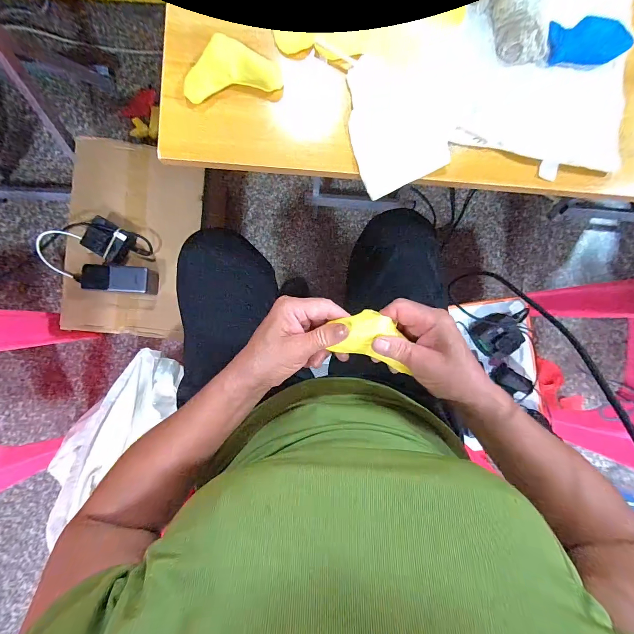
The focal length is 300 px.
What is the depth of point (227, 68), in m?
0.325
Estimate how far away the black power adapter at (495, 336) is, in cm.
62.9
